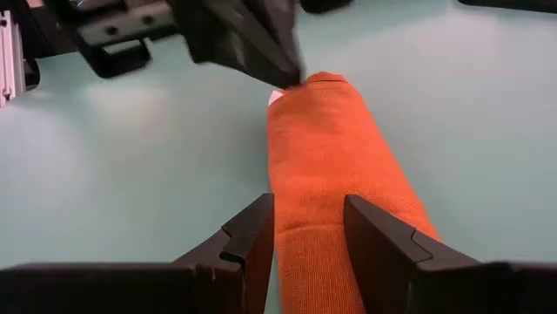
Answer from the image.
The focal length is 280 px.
How far do you reckon point x=291, y=223 is from point x=351, y=166? Measure in cm. Tell me briefly.
Answer: Going straight from point x=291, y=223 to point x=351, y=166 covers 4.3 cm.
In this picture, how far from the camera is point x=325, y=291? Measure in cm. Tell me briefly.
Answer: The estimated depth of point x=325, y=291 from the camera is 9.5 cm.
Is it the case that point x=199, y=39 is closer to the camera than point x=351, y=166? Answer yes or no.
Answer: No.
